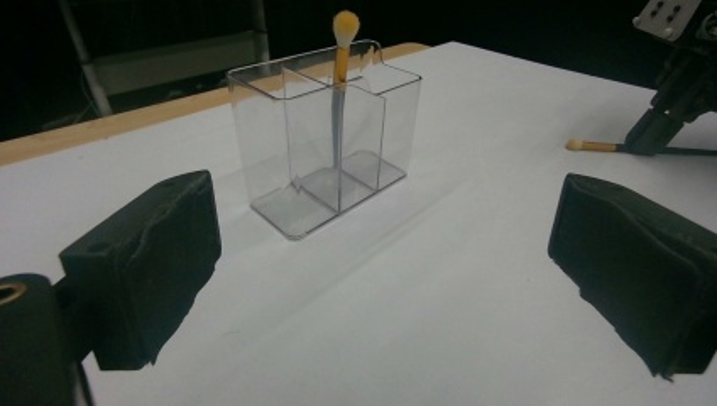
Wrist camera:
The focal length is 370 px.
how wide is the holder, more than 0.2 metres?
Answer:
no
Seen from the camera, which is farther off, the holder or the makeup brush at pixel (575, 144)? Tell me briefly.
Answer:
The makeup brush, by depth.
